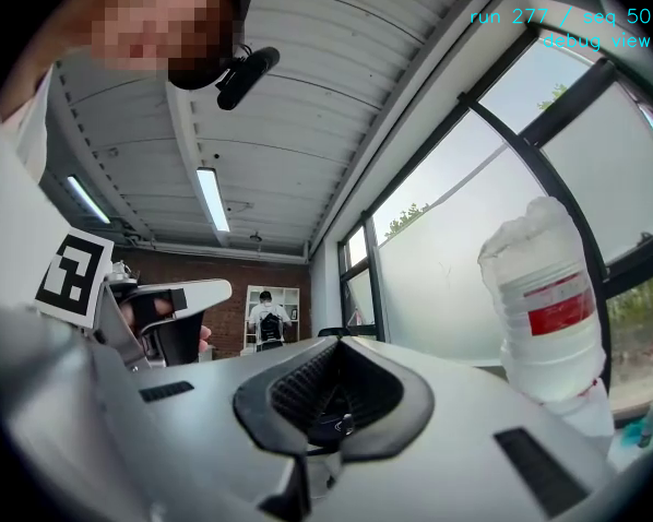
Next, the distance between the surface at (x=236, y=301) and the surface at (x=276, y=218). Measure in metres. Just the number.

1.73

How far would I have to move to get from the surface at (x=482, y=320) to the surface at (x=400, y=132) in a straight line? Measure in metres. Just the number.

1.53

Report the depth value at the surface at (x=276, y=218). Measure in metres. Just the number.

2.66

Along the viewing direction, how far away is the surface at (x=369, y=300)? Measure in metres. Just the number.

2.01

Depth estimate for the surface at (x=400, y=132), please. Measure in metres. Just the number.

1.07

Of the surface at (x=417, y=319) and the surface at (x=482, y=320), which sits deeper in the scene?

surface at (x=417, y=319)

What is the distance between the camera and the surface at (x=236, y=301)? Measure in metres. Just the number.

2.90

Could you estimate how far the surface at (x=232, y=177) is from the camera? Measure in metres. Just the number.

1.79

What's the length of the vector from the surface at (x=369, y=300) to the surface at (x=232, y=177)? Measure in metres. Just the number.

2.34

